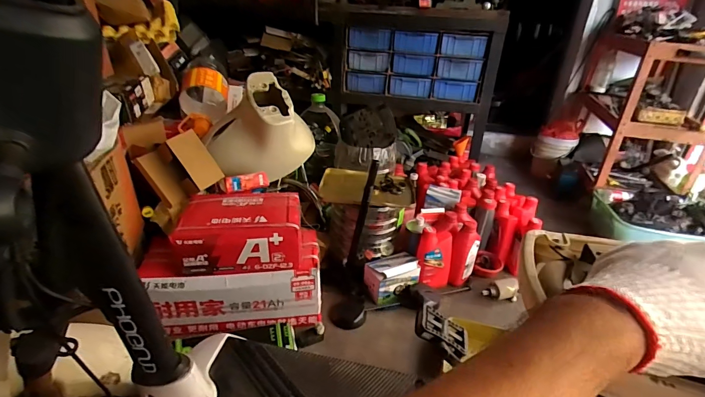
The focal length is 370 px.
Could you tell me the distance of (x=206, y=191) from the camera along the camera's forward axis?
112.6 cm

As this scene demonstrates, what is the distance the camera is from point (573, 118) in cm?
232.2

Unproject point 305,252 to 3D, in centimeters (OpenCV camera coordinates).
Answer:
(-13.4, 15.3, 106.3)

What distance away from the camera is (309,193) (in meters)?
1.436

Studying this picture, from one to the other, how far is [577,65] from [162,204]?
2.433 m

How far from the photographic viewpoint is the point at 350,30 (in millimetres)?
1818

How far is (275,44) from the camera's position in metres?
1.946

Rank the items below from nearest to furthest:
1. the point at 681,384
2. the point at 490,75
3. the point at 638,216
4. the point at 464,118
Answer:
the point at 681,384
the point at 638,216
the point at 490,75
the point at 464,118

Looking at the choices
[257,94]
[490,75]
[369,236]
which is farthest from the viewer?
[490,75]

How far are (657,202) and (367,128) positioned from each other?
49.78 inches

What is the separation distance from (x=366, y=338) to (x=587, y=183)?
1.512 metres

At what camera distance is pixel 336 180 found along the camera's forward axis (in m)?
1.336

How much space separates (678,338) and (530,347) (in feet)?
0.275

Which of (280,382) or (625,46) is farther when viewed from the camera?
(625,46)

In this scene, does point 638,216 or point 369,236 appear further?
point 638,216

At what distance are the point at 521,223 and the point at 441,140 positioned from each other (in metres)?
0.960

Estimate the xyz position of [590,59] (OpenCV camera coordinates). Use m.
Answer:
(1.439, -0.839, 2.241)

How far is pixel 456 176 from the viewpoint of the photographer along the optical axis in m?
1.674

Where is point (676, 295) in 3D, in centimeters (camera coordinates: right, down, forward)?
(18.6, 5.6, 21.3)

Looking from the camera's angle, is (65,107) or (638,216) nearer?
(65,107)

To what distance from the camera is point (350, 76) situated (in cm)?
192.0

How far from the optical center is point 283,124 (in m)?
1.089

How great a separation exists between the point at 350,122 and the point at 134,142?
77.5 centimetres
